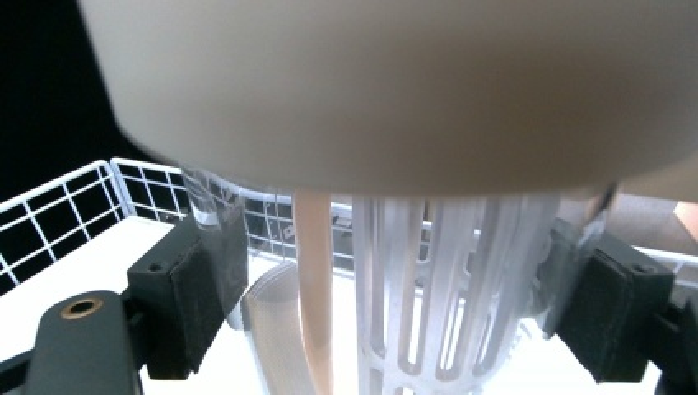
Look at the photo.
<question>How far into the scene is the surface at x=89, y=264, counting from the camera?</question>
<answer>25 cm</answer>
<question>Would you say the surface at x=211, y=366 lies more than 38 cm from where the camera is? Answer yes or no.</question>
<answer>no</answer>
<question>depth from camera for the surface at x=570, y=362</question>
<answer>18 cm</answer>
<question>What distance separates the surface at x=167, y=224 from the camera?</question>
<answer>29 cm</answer>
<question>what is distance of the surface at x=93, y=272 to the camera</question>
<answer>24 cm</answer>
